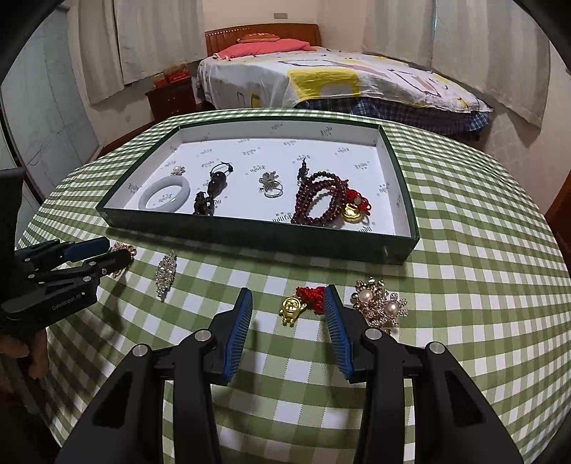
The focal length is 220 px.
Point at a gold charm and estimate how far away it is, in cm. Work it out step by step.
Pixel: (292, 306)
Endpoints: (282, 322), (299, 298)
Size in the image = sqrt((299 - 282)^2 + (322 - 298)^2) = 29 px
Actual size ≈ 2.0 cm
Distance = focal length * actual size / size in the image = 220 * 2.0 / 29 = 15.2 cm
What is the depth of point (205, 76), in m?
1.40
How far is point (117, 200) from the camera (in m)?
0.22
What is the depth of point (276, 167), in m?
0.25
